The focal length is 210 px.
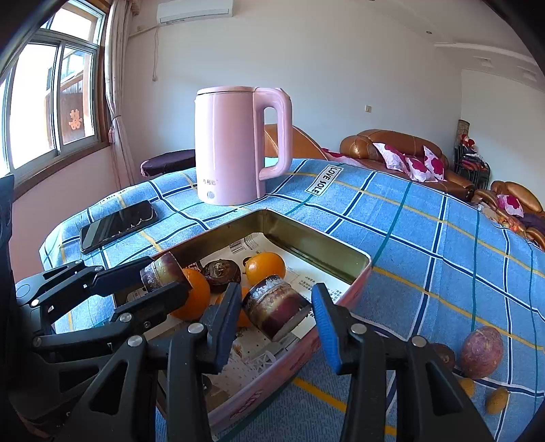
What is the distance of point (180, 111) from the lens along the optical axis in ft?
5.675

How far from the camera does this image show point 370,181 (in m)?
0.359

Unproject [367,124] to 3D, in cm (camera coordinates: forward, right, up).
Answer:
(224.7, 118.7, 141.9)

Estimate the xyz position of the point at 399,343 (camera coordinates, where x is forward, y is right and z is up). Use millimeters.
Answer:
(67, 52, -46)

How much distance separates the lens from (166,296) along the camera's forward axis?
0.110 m

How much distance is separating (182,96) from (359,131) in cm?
213.9

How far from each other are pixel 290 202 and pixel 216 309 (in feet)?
0.964

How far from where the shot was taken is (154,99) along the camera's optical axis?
156.0 cm

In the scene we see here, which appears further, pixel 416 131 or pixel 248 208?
pixel 416 131

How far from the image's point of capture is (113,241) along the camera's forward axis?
0.268m

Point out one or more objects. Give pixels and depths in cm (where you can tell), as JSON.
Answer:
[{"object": "shallow tin tray", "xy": [317, 235], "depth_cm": 21.5}, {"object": "purple passion fruit", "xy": [482, 352]}, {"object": "pink kettle", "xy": [235, 146], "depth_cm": 32.6}, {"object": "black phone", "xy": [119, 224], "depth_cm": 29.1}, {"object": "dark brown fruit", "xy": [221, 272], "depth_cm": 19.3}]

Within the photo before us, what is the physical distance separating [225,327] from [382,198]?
0.340 metres

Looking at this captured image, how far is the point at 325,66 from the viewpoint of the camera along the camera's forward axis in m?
1.774

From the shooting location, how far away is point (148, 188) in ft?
1.229

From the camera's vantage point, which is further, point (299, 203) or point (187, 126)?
point (187, 126)

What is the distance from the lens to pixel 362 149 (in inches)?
80.32

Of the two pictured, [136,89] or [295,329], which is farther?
[136,89]

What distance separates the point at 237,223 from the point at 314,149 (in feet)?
3.317
